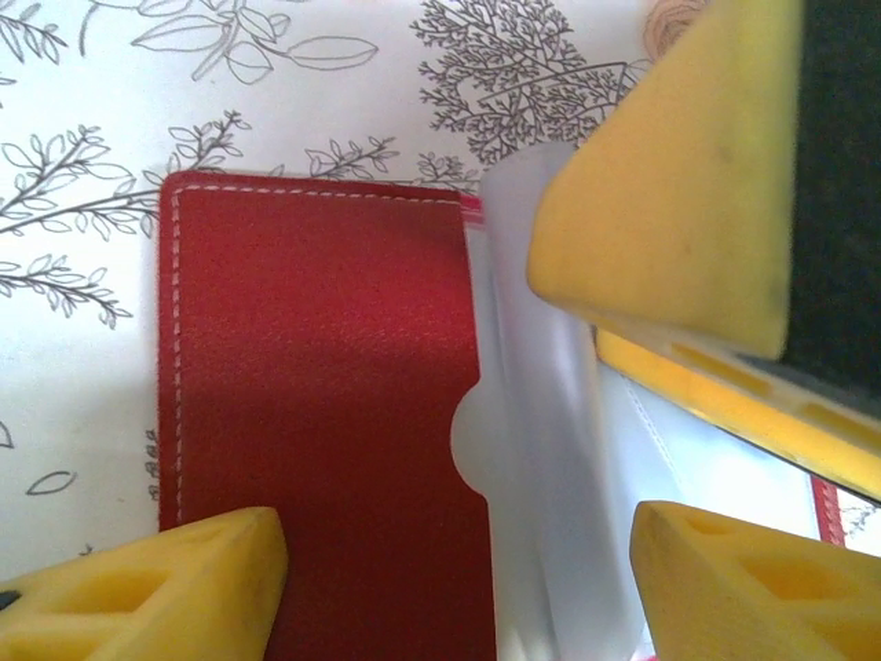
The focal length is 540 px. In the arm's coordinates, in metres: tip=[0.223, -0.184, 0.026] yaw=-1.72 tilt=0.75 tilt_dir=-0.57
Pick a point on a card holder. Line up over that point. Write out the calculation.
Card holder: at (324, 400)
Going straight down, the gripper lands at: (435, 521)
Error right in the picture: about -0.023 m
Error up in the picture: about 0.023 m
Picture right, in the arm's axes = (cos(yaw), sin(yaw)) = (cos(-1.72), sin(-1.72)) = (-0.149, -0.989)
Picture up, in the arm's axes = (-sin(yaw), cos(yaw)) = (0.989, -0.149)
Move = error right * picture right + error up * picture up = -0.023 * (-0.149, -0.989) + 0.023 * (0.989, -0.149) = (0.026, 0.019) m
Goal = tip + move = (0.223, -0.184) + (0.026, 0.019) = (0.249, -0.165) m
Length of the move = sqrt(0.026^2 + 0.019^2) = 0.032 m
Lined up before the move (within 0.02 m)? 0.032 >= 0.02, so no
